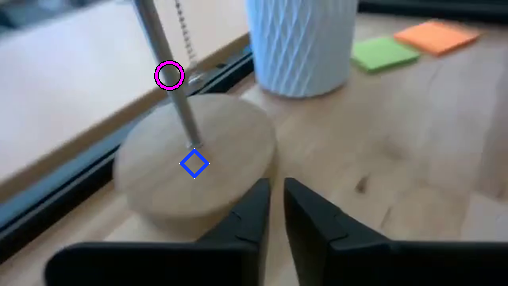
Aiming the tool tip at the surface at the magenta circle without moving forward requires 0.069 m to the left and 0.040 m up.
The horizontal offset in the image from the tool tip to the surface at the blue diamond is 0.060 m to the left.
